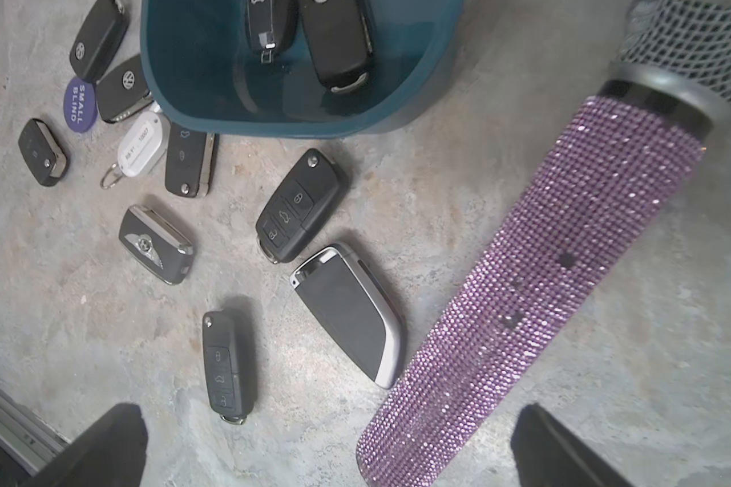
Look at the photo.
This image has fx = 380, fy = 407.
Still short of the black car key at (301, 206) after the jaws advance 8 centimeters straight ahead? Yes
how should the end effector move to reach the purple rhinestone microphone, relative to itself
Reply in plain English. The fingertips need to go 11.7 centimeters right, 7.9 centimeters up and 6.1 centimeters forward.
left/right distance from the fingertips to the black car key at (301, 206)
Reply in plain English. 1.6 centimeters left, approximately.
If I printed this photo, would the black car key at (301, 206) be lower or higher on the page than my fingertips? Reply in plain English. In the photo, the black car key at (301, 206) appears higher than the fingertips.
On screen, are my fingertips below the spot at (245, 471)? No.
